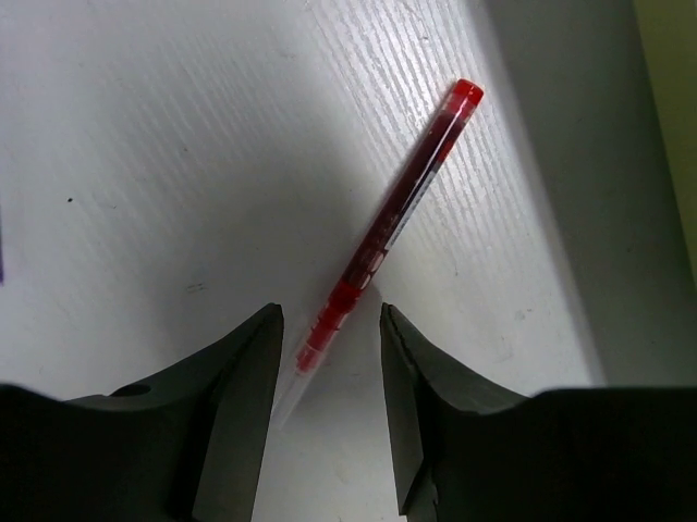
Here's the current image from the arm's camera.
With respect to the gripper tips, the lateral displacement of the red pen near (463,98) is 4.2cm to the right.
For the fingertips to be even with the red pen near (463,98), the arm must advance 4.3cm.
